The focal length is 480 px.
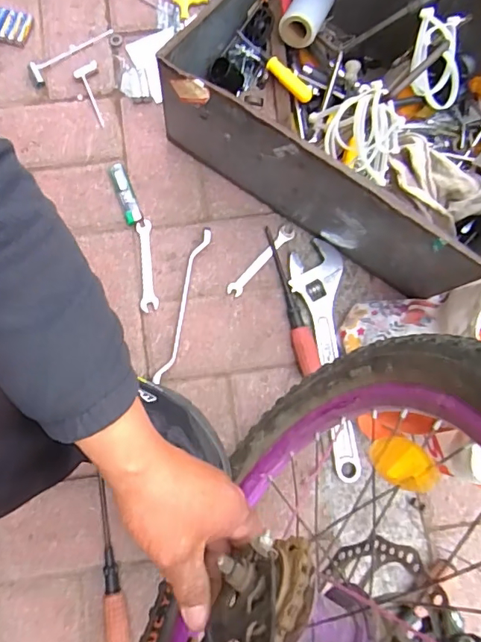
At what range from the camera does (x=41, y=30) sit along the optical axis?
65.0cm

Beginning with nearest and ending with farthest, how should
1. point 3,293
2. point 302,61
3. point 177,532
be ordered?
1. point 3,293
2. point 177,532
3. point 302,61

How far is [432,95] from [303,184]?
17.5cm

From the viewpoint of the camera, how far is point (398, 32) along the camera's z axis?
624 millimetres

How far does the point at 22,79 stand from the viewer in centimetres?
63.6

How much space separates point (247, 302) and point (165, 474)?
320 mm

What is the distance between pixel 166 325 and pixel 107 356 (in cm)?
29.8

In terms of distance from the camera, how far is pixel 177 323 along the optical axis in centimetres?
61.6

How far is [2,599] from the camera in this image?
0.554m

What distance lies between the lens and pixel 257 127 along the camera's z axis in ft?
1.595

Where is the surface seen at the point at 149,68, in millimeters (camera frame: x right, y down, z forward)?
(-131, -362, 649)

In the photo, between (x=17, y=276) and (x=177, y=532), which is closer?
(x=17, y=276)

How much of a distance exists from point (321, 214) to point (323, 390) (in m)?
0.224

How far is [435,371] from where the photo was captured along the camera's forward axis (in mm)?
379

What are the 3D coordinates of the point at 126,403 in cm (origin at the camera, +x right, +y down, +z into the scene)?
(-8.0, 5.5, 33.2)

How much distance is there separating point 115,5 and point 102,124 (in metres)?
0.194

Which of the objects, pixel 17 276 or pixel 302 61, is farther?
pixel 302 61

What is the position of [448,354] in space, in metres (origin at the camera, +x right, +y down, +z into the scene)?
(0.148, 0.022, 0.369)

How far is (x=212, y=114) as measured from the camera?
1.670ft

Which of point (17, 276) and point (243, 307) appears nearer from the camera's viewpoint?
point (17, 276)

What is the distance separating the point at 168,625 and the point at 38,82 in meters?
0.679

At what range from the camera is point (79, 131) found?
629 millimetres

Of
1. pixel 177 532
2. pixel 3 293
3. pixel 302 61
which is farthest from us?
pixel 302 61
